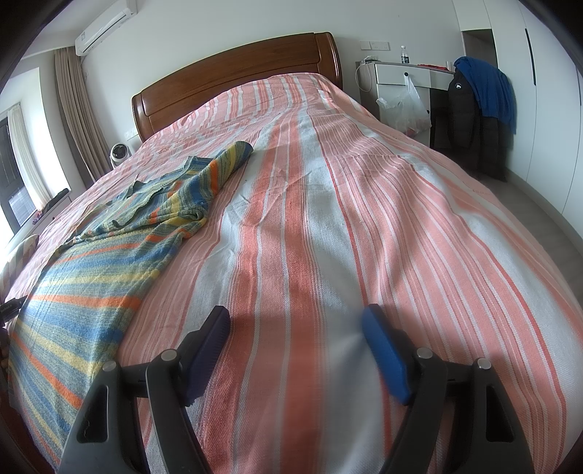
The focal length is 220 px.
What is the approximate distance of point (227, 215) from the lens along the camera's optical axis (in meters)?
0.19

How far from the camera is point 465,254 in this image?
0.10 metres

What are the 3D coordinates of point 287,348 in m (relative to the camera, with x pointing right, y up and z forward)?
(-0.002, -0.045, 0.099)

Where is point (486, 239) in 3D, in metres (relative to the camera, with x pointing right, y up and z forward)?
(0.123, 0.007, 0.104)

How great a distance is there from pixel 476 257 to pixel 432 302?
0.04 meters

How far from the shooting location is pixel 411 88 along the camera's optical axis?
0.96 meters

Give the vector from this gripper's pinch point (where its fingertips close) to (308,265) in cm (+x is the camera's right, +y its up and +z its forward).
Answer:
(0.8, 2.8, 0.3)

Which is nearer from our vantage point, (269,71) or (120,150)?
(269,71)

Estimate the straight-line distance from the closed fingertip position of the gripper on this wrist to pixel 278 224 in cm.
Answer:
6.9

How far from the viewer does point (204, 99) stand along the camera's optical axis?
1.35 m

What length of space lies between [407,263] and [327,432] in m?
0.10

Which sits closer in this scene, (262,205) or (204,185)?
(262,205)

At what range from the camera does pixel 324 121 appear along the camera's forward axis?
14.98 inches

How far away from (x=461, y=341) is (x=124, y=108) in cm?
264.9

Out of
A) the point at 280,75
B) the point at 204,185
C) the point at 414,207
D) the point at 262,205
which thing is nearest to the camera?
the point at 414,207

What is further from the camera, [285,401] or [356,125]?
[356,125]

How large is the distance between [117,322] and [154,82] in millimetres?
2135

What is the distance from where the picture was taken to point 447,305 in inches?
3.53

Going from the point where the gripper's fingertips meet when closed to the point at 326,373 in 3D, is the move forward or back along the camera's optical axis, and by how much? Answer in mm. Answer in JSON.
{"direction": "back", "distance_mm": 43}

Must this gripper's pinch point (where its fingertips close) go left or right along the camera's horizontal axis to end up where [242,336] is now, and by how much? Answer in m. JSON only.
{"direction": "left", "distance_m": 0.026}

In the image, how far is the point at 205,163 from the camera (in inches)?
13.50

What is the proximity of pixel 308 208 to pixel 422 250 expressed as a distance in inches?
3.58

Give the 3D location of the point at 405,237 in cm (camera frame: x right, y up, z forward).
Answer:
(6.9, 0.8, 12.7)

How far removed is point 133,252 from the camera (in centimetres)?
17.9

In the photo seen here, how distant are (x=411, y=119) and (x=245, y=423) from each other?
157.9 cm

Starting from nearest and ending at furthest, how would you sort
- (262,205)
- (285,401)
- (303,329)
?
(285,401) < (303,329) < (262,205)

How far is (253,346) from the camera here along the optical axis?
10.2 centimetres
